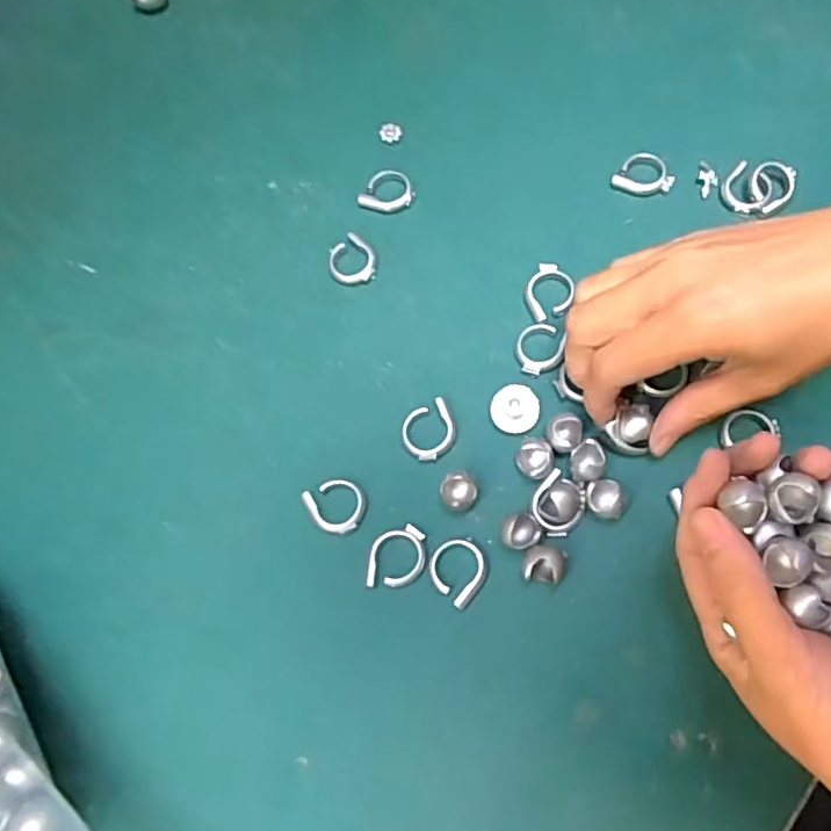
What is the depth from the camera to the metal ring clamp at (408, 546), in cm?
28.5
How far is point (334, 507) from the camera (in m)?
0.291
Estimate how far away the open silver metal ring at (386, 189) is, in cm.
34.8
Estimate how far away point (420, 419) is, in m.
0.301
